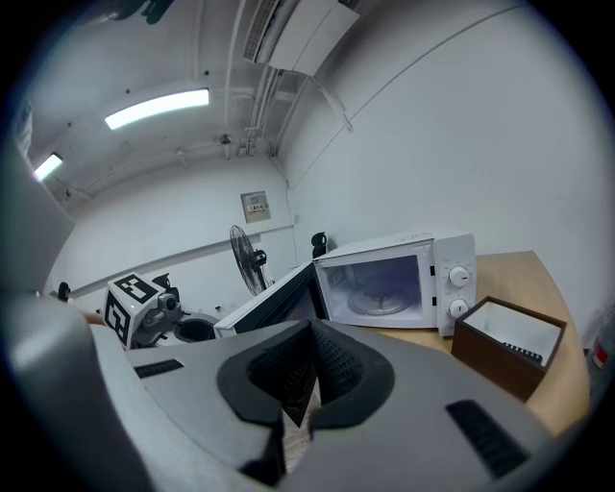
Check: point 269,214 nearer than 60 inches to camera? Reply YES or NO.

NO

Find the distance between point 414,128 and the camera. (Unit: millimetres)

Its depth is about 751 millimetres.

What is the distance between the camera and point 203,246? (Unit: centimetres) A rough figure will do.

Depth: 218 centimetres.

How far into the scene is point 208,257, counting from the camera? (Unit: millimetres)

Looks like 2250 millimetres.

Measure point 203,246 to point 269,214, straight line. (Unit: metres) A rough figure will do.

~1.33 metres

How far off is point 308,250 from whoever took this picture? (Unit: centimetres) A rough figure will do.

Roughly 256 centimetres from the viewpoint.

